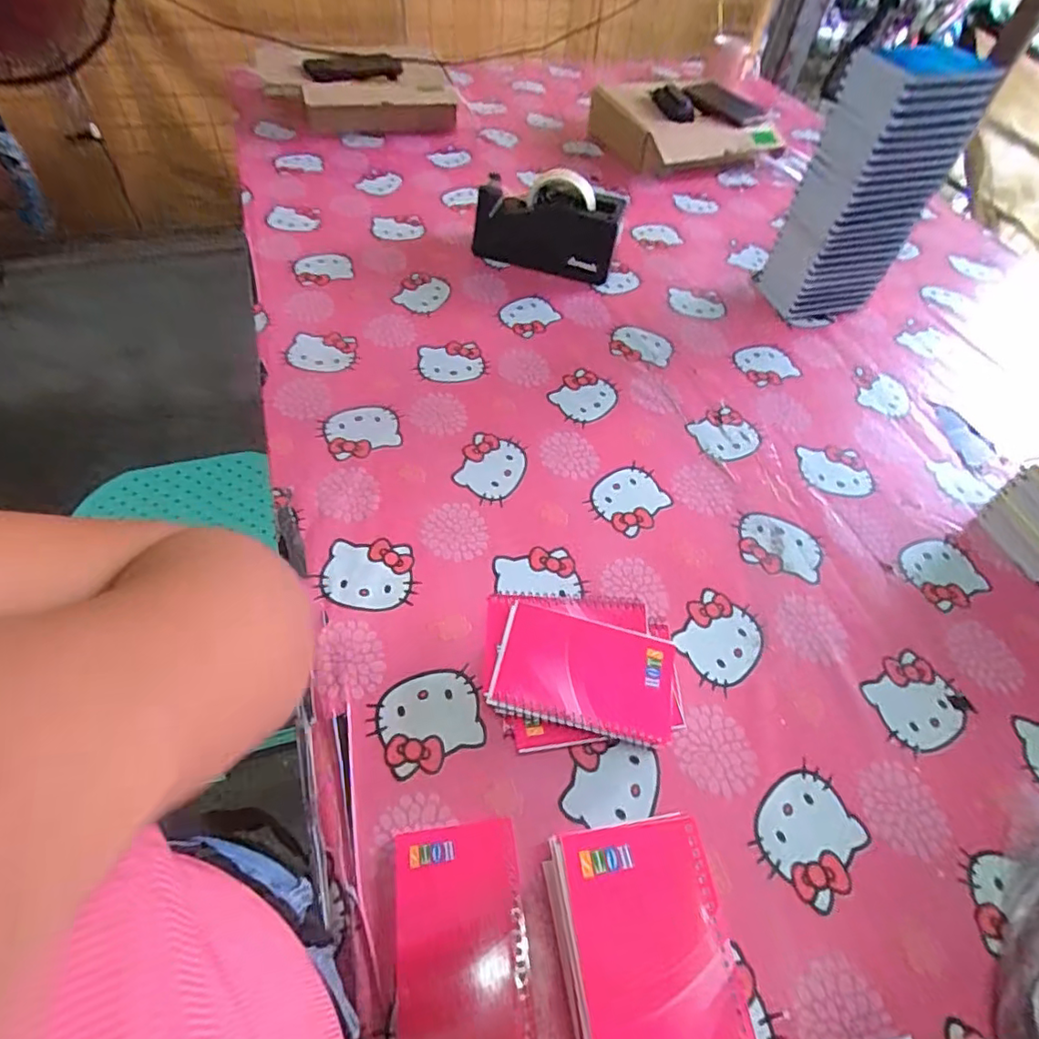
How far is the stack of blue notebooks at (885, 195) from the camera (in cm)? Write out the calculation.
Edges: (942, 47), (794, 325)
True size ≈ 39.5 cm
Size in the image = √((942 − 794)² + (325 − 47)²) = 315 px
Focal length ≈ 570 px
Depth = focal length × true size / size in the image = 570 × 39.5 / 315 = 71.5 cm
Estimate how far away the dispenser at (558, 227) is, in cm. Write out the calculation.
Edges: (476, 202), (619, 236)
True size ≈ 20.3 cm
Size in the image = √((619 − 476)² + (236 − 202)²) = 147 px
Depth = focal length × true size / size in the image = 570 × 20.3 / 147 = 78.7 cm
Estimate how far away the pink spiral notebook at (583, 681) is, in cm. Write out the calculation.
Edges: (484, 671), (675, 671)
True size ≈ 14.6 cm
Size in the image = 675 − 484 = 191 px
Depth = focal length × true size / size in the image = 570 × 14.6 / 191 = 43.6 cm
